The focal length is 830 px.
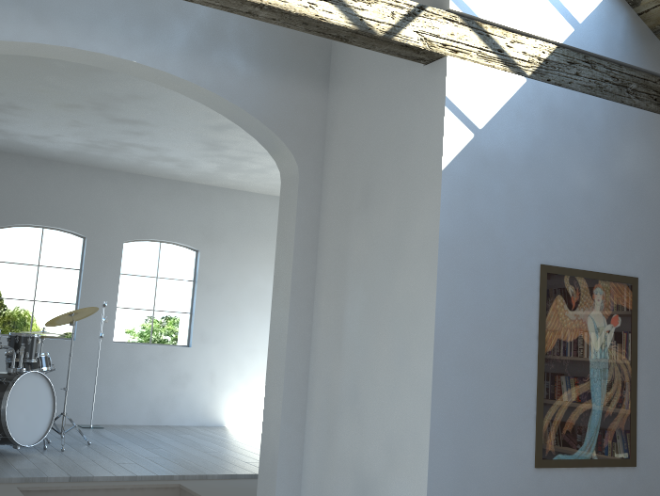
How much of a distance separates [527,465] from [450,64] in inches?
82.0

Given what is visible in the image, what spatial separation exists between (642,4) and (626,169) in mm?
997

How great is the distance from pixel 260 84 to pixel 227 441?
4832mm

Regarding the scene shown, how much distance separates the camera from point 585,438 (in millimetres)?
4502

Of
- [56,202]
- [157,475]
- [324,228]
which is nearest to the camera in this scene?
[324,228]

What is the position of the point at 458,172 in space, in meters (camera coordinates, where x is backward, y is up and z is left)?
(-4.22, 0.38, -0.65)

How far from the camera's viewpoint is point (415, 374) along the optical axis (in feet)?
13.7

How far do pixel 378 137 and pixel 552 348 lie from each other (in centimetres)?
150

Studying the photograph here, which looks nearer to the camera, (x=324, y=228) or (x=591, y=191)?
(x=591, y=191)

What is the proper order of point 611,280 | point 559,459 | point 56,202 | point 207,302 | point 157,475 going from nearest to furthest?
1. point 559,459
2. point 611,280
3. point 157,475
4. point 56,202
5. point 207,302

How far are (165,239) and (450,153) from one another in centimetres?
646

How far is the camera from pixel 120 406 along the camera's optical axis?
9.72m

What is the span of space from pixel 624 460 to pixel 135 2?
12.4 ft

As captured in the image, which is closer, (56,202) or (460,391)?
(460,391)

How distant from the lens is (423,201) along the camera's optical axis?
168 inches

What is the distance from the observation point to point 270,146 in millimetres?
5326

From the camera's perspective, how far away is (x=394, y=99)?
15.2ft

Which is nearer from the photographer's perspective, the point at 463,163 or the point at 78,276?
the point at 463,163

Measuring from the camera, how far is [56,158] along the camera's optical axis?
30.8ft

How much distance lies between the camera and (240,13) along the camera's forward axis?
3886 mm

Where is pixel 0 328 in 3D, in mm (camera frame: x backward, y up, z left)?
(-9232, -889, 3632)

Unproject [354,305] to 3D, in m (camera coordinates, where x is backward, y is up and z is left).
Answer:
(-4.76, -0.33, -0.14)

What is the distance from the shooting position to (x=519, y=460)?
4.28m
